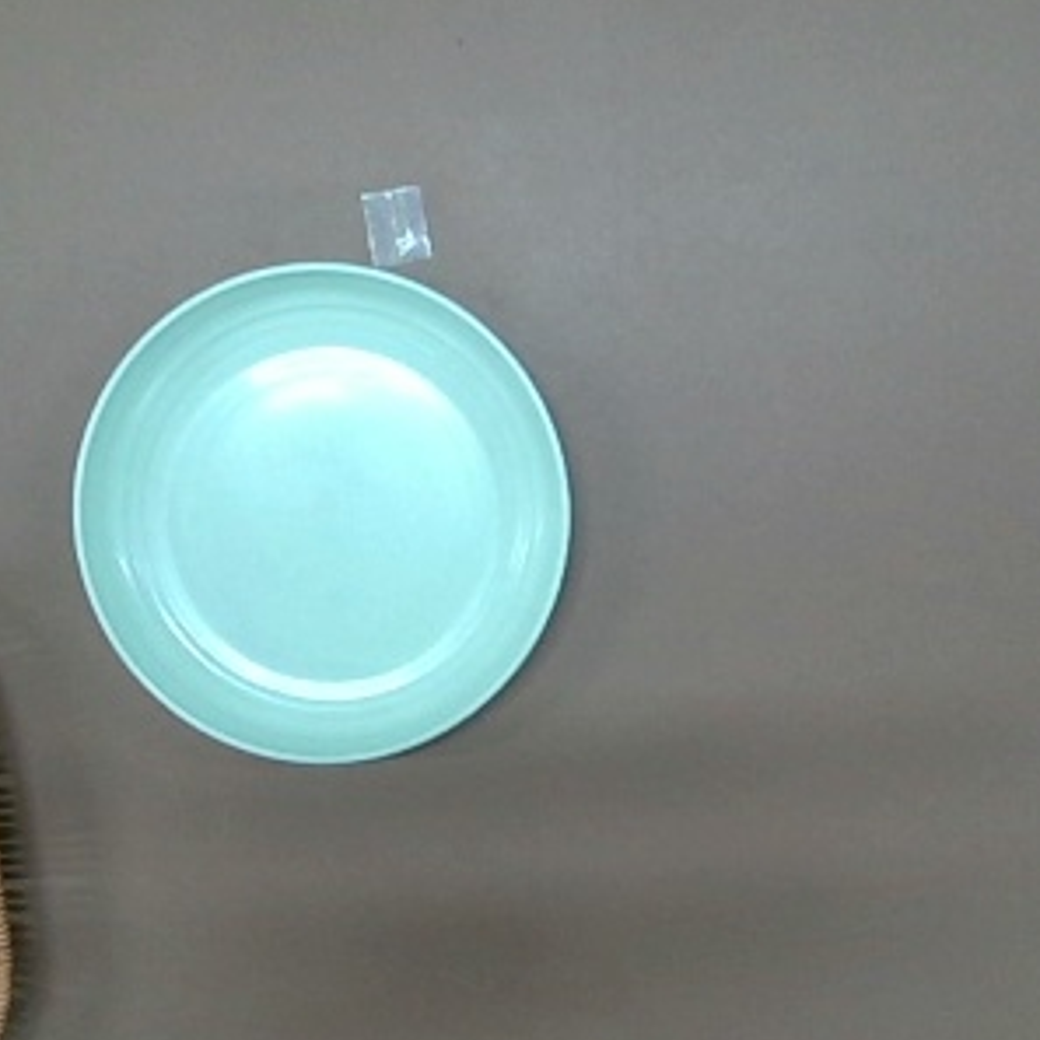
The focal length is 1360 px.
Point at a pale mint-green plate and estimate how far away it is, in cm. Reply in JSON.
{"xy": [323, 484], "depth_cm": 55.2}
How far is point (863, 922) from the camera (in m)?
0.569
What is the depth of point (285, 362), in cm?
54.7
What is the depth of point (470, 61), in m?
0.539
